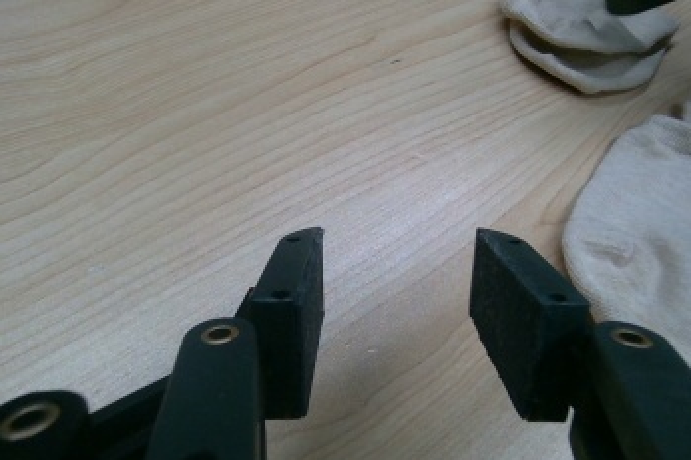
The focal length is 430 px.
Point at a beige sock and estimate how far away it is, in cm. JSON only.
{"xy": [598, 48], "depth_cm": 21.2}
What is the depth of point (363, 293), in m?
0.146
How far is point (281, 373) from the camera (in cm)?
7.6
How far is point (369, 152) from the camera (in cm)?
18.1
